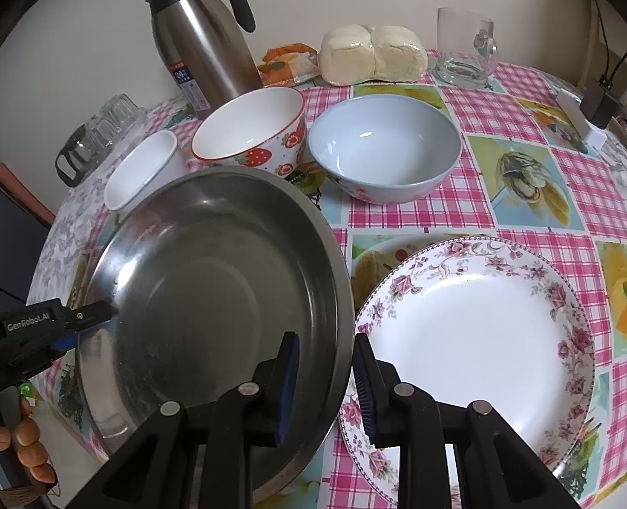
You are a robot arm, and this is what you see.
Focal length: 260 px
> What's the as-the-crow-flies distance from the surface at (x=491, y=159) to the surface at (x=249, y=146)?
About 25.6cm apart.
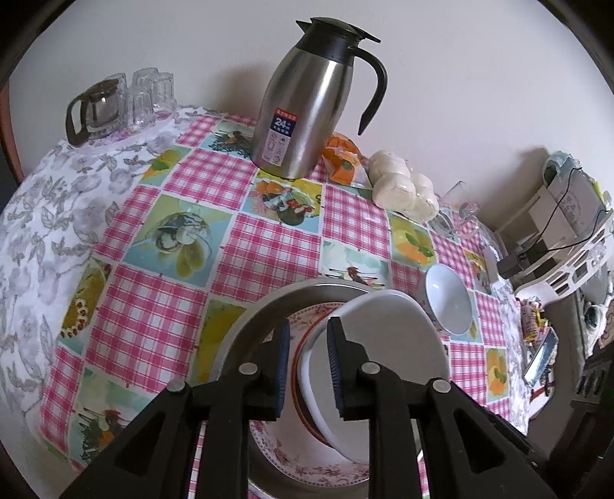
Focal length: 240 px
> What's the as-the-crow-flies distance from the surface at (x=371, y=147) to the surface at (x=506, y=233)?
About 62.5cm apart.
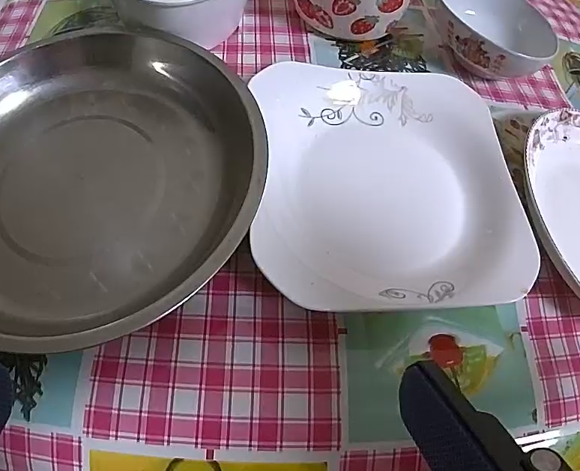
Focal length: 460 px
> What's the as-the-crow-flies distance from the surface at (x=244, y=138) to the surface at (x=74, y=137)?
About 11.8cm apart.
